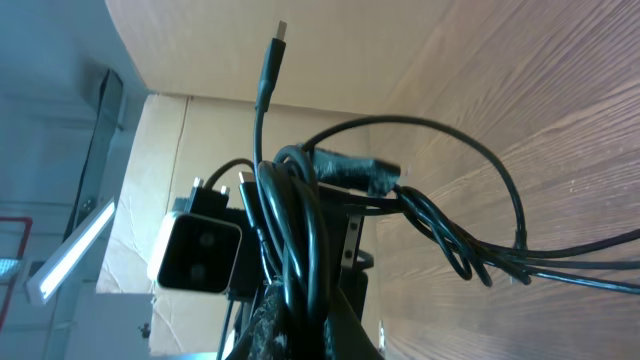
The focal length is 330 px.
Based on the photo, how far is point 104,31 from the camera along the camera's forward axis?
10.281 feet

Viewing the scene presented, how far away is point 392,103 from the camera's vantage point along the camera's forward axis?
992mm

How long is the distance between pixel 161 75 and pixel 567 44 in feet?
3.211

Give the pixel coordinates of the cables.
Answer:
(420, 200)

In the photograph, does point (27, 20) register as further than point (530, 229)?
Yes

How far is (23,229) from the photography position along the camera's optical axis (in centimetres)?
319.8

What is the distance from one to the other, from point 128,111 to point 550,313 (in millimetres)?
4324

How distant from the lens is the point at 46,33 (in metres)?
3.149

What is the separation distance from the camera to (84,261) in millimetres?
3352

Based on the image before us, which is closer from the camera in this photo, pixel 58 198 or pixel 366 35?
pixel 366 35

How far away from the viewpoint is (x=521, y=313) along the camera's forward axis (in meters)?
0.473

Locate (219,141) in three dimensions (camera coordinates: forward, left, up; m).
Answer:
(1.084, 0.327, 0.122)

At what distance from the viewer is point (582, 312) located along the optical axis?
38.6 centimetres

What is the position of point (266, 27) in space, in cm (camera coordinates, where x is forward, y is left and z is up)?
(77.8, 12.2, 36.3)

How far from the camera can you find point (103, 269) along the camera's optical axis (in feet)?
2.924

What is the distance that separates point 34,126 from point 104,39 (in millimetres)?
1278

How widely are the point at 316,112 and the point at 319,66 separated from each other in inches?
10.88

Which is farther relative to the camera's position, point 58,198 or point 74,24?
point 58,198
